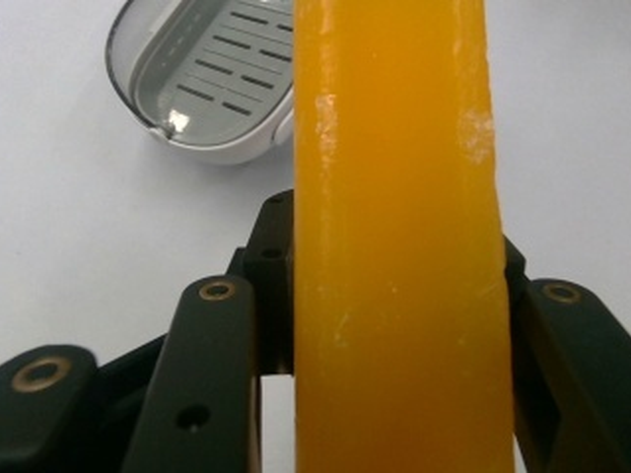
the orange bar seen at [397, 245] vs the dish seen at [206, 83] farther	the dish
the spot at pixel [217, 50] vs the spot at pixel [458, 40] farther	the spot at pixel [217, 50]
the spot at pixel [95, 20] vs the spot at pixel [407, 391] farther	the spot at pixel [95, 20]
the spot at pixel [8, 160] vs the spot at pixel [413, 438] farther	the spot at pixel [8, 160]
true distance the dish seen at [206, 83] to the spot at pixel [407, 391]	18.0 centimeters
